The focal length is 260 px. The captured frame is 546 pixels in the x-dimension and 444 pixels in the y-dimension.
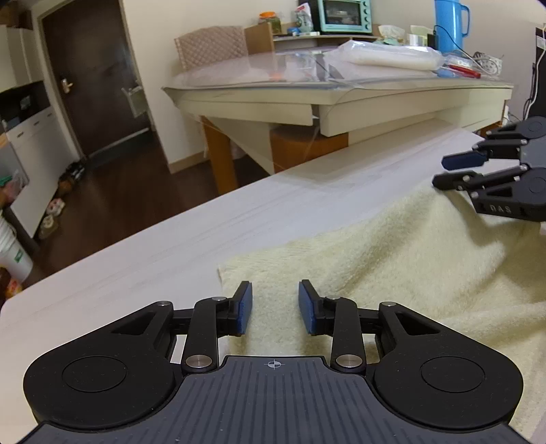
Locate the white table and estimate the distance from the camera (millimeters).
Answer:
(171, 266), 206 millimeters

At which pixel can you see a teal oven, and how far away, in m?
(345,16), 1.250 m

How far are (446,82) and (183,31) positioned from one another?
1.52 metres

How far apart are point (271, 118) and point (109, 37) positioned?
3.10 m

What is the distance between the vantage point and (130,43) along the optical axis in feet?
3.71

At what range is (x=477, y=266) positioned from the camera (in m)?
0.15

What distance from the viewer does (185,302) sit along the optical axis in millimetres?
177

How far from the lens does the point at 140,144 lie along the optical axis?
2.39 metres

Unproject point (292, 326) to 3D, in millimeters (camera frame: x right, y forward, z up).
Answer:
(12, 148, -62)

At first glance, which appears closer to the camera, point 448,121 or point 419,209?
point 419,209

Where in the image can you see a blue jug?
(448, 24)

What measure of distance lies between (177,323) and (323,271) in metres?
0.12

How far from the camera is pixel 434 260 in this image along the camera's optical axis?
0.536 feet

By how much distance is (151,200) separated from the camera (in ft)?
5.01

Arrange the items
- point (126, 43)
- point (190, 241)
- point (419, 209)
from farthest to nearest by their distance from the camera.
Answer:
point (126, 43)
point (190, 241)
point (419, 209)

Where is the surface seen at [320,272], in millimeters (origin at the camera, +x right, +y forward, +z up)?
(33, 176, -33)

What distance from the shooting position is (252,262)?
7.75 inches

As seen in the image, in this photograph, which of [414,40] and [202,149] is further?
[202,149]

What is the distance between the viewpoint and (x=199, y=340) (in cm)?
7.0

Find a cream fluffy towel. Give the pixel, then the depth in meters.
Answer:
(391, 258), 0.171 meters

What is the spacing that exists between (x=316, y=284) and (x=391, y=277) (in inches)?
2.08
